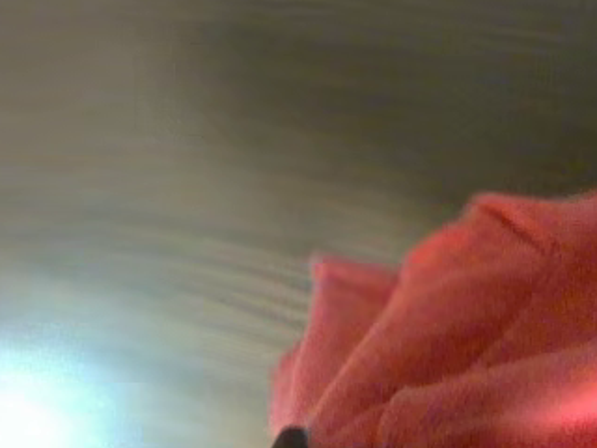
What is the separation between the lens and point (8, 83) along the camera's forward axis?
0.42 m

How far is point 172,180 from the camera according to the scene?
0.38 meters

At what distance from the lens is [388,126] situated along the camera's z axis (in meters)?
0.34

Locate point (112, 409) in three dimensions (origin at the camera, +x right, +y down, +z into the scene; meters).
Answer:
(-0.116, 0.117, 0.380)

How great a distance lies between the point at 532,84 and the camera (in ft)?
1.03

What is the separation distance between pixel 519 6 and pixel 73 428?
0.37 metres

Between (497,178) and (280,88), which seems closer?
(497,178)

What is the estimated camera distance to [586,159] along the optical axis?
1.001 ft

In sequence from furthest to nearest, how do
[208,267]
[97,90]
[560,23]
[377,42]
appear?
[97,90] > [208,267] > [377,42] > [560,23]

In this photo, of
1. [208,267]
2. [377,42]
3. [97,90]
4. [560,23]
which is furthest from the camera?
[97,90]

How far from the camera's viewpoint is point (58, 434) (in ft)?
1.28

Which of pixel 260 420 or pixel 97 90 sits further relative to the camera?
pixel 97 90

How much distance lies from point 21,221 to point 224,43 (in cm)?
18.0

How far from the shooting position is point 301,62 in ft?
1.16

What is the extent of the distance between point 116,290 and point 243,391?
0.10 meters

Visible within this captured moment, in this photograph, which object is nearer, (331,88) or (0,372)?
(331,88)

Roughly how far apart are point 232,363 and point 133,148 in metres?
0.15

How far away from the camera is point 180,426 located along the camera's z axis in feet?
1.20

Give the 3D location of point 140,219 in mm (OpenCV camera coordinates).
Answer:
(-98, -3, 380)

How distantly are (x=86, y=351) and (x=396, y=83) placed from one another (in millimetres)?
253

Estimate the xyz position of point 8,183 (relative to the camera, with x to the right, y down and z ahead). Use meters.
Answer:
(-0.194, -0.027, 0.412)

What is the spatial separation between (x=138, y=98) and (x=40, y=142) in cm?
7.8

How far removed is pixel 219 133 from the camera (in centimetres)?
36.7
